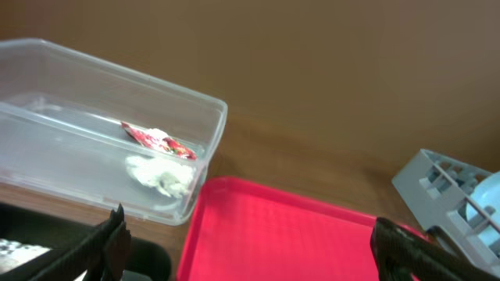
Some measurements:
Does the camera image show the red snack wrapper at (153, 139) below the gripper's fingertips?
no
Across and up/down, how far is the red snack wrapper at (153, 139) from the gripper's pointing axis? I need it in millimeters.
158 to the left, 107 down
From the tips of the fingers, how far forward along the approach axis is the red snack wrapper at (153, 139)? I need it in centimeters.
30.2
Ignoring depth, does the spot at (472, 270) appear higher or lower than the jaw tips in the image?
lower
